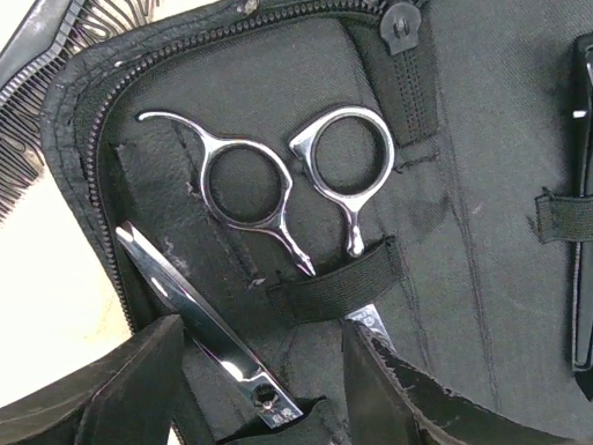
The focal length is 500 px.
> Robot, how far forward along the tool axis is the comb near <97, 0> from your fingertips (mm)? Return JSON.
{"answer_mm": 48}
> Robot, how far forward along the tool axis is the scissors near <271, 225> from your fingertips (mm)? Return JSON.
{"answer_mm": 21}
> Give me the side offset to the comb near <97, 0>, measured from the fingertips. In mm, please. Return JSON. Use signs: + is right.
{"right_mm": -39}
> Is the gripper lined up with the scissors near <271, 225> to within 10 millimetres? Return JSON.
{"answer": false}
